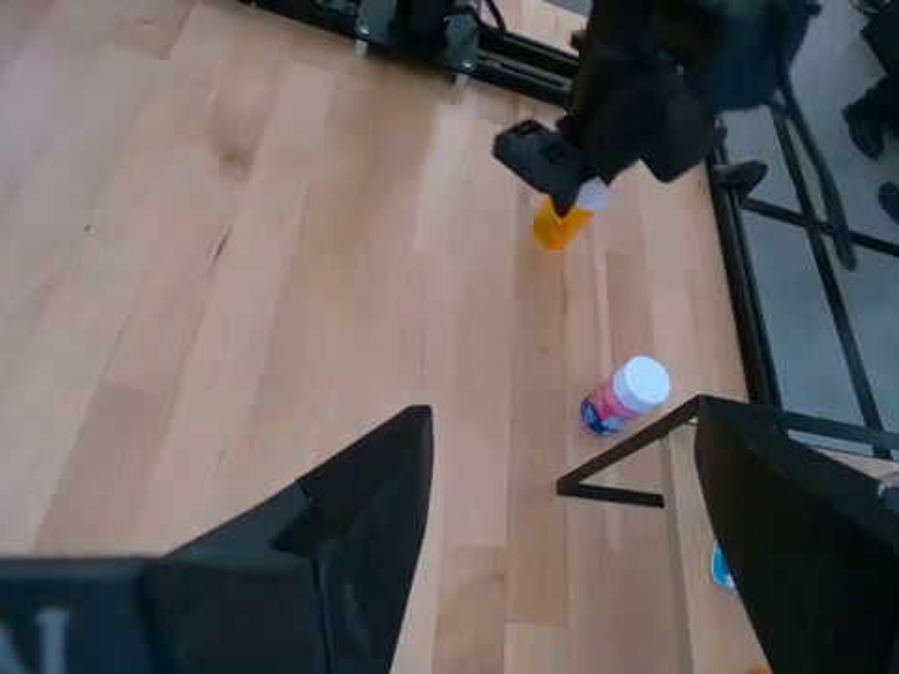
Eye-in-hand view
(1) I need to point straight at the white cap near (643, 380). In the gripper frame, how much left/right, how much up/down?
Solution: 9.3 cm to the right, 13.2 cm down
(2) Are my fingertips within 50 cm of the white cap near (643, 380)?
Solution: yep
